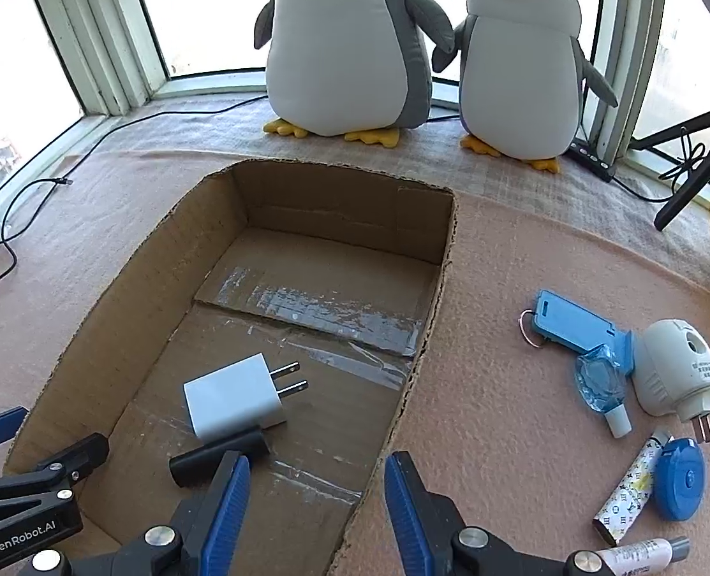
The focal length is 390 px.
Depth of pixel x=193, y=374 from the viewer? ~0.218m.
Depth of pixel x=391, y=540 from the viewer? ~0.158m.
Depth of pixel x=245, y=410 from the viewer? ~0.177m.
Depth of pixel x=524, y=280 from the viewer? ~0.260m.
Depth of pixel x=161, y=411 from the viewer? ~0.201m.
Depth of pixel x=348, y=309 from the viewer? ~0.239m.
